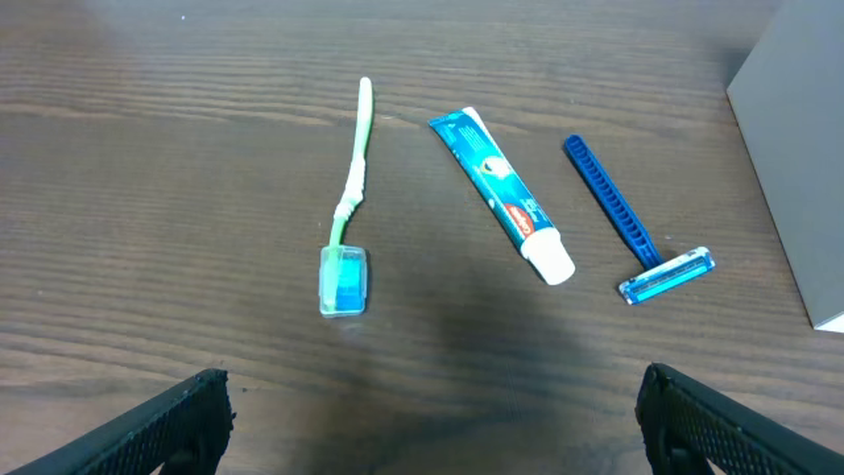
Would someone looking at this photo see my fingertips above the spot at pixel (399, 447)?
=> Yes.
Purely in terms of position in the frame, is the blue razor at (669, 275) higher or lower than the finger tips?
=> In the frame, the blue razor at (669, 275) appears higher than the finger tips.
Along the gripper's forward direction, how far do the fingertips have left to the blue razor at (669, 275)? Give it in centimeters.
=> 11.4 cm ahead.
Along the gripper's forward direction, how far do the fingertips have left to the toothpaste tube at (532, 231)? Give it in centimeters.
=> 13.0 cm ahead.
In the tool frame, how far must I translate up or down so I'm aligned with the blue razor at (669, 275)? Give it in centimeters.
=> The TCP, moving up or down in the gripper frame to center on the blue razor at (669, 275), needs to go 3.9 cm down.
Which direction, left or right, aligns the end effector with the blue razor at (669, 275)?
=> For the blue razor at (669, 275), it's right.
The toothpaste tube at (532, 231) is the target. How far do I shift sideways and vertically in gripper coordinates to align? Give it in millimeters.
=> It's 56 mm to the right and 22 mm down in the gripper's frame.
